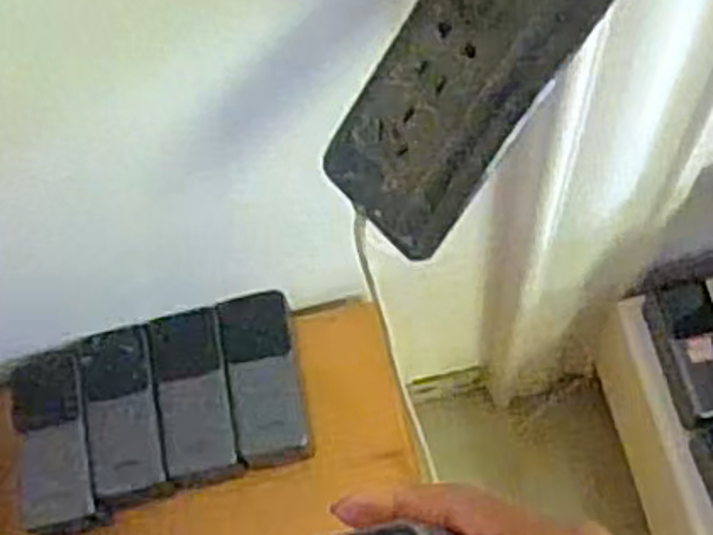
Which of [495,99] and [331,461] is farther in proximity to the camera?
[331,461]

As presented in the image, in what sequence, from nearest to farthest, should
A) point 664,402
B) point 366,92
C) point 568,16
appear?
point 568,16
point 366,92
point 664,402

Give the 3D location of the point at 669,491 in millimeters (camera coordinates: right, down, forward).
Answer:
(299, 214, 941)

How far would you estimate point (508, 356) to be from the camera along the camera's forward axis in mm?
1052

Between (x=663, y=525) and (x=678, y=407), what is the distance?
5.88 inches

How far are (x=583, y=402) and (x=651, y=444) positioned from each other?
28.4cm

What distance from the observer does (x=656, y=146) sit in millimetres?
697

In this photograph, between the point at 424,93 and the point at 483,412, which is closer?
the point at 424,93

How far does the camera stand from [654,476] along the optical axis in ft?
3.17

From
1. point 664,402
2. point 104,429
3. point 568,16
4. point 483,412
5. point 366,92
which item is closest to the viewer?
point 568,16

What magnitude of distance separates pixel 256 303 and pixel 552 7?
464 millimetres

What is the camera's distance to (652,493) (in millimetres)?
998

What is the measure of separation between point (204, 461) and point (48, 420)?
0.12 m

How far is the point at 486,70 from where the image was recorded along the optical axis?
419mm

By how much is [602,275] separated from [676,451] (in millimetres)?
177

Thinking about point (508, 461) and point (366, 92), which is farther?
point (508, 461)

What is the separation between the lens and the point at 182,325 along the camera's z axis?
81.1 centimetres

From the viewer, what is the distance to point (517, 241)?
807 millimetres

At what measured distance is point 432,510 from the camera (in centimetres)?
32.8

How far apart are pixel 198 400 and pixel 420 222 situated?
0.39 m

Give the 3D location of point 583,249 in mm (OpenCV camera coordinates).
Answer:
(192, -15, 832)

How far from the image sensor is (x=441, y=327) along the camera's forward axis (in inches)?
46.67

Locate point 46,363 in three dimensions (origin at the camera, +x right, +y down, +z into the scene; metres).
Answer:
(-0.242, 0.074, 0.806)
